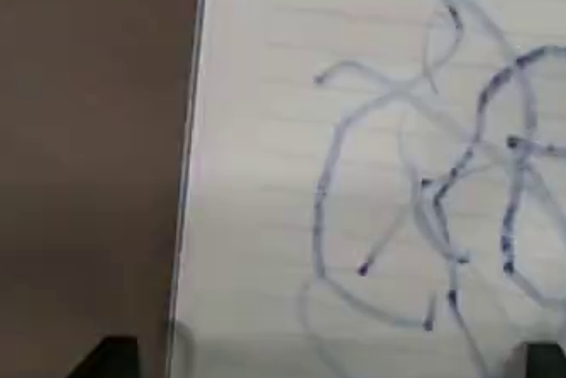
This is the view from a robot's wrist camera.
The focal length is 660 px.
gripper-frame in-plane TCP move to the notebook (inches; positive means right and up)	[+1.8, +2.9]
